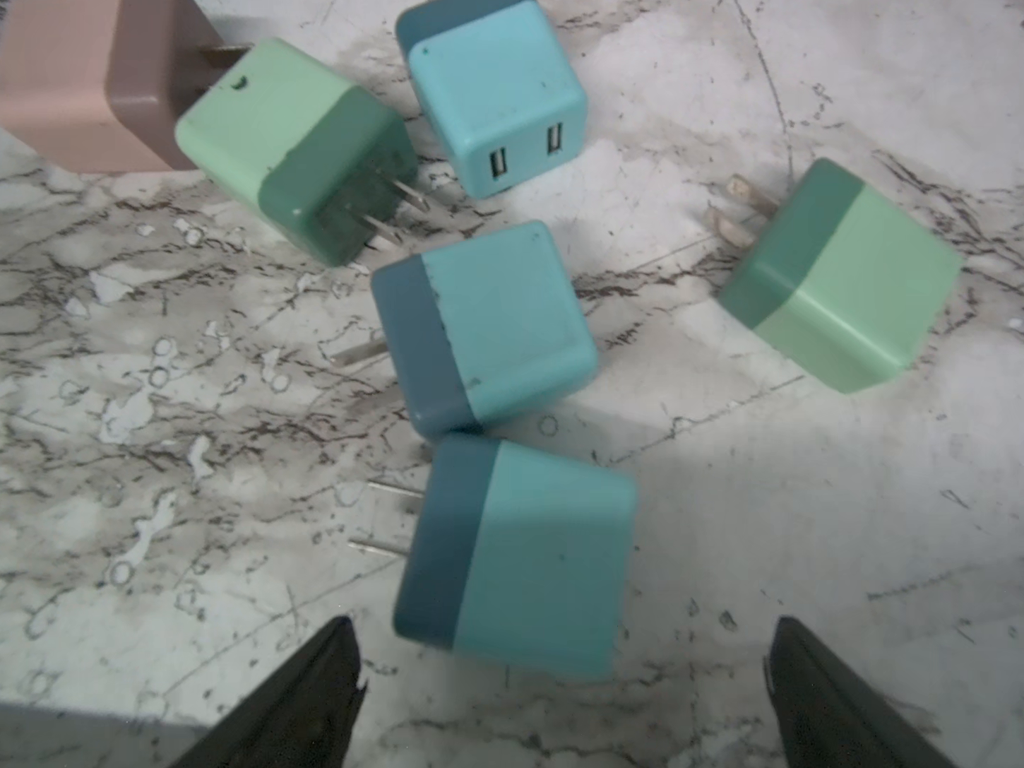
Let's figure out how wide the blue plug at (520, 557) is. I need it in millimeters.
About 45 millimeters across.
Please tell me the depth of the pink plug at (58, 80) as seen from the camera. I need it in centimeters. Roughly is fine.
Somewhere near 12 centimeters.
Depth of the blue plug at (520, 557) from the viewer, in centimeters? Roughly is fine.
The camera is 10 centimeters from the blue plug at (520, 557).
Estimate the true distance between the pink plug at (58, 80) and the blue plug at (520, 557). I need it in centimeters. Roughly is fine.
About 16 centimeters apart.
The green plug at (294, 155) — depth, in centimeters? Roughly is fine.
Around 12 centimeters.
